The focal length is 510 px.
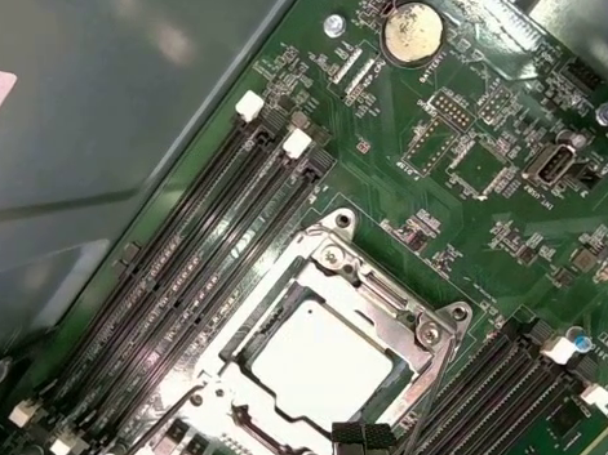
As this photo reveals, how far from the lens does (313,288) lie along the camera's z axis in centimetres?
18.8

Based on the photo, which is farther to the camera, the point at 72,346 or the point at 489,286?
the point at 72,346

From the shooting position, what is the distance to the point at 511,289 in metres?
0.187

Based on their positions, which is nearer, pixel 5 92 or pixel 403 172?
pixel 5 92

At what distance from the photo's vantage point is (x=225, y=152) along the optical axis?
0.617ft

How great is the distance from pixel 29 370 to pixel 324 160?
15.2cm

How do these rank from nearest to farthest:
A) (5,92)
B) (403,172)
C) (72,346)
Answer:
(5,92)
(403,172)
(72,346)

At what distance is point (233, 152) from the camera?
188 mm

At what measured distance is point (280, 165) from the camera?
0.186m

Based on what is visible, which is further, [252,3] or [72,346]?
[72,346]

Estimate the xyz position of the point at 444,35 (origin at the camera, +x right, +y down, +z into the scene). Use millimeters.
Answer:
(49, -67, 177)

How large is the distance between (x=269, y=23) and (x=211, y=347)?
0.123 m

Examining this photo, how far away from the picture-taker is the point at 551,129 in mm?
177

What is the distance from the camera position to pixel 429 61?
0.179 m

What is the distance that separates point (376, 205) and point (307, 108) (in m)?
0.043

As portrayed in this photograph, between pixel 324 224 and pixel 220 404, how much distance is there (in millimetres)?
82

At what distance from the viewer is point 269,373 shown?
19.4 cm

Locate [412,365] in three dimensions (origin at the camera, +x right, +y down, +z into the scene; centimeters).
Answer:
(4.0, 5.1, 18.8)

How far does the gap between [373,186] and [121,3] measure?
109mm

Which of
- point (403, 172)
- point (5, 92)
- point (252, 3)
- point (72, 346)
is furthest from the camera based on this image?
point (72, 346)

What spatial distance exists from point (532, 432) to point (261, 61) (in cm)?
17.0

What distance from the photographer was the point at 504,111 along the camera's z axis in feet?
0.585

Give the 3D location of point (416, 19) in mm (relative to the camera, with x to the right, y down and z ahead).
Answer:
(38, -71, 172)
